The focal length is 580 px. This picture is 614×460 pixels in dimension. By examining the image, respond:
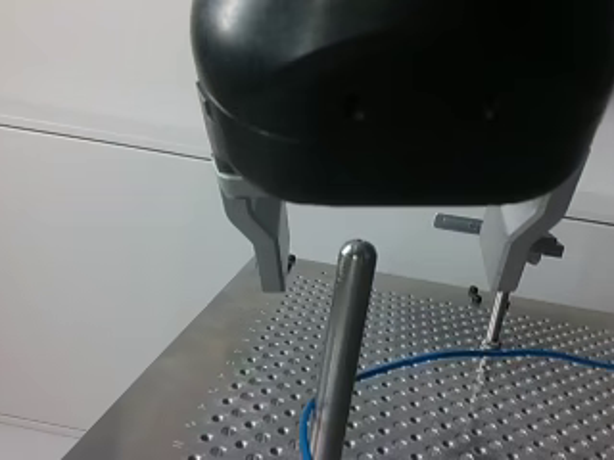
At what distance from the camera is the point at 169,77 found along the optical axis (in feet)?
4.534

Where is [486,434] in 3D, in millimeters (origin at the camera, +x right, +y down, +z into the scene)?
(116, 132, 368)

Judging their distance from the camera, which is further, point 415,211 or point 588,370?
point 415,211

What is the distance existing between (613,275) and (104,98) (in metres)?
1.183

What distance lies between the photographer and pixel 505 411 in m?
0.400

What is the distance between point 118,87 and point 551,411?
1263mm

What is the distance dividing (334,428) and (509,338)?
388 millimetres

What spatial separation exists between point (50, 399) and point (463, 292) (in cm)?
108.4

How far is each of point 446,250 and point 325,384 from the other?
980 mm

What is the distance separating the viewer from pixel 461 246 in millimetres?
1123

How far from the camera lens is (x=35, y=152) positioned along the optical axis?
1.206 meters

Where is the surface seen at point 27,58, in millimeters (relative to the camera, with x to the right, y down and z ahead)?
(-653, -402, 1433)

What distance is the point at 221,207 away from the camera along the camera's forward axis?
117.5 centimetres

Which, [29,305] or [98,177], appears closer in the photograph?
[98,177]

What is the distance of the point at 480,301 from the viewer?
0.616 m

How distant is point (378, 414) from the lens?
37.5 centimetres

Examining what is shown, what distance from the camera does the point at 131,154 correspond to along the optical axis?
1.174m

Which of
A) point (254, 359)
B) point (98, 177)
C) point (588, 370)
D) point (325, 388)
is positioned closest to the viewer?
point (325, 388)

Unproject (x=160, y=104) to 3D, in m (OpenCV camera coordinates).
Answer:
(-0.341, -0.293, 1.399)

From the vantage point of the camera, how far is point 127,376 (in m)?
1.310

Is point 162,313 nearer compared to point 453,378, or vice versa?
point 453,378

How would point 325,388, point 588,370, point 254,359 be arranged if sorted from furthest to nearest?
1. point 588,370
2. point 254,359
3. point 325,388

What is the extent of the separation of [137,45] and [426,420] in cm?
123.5
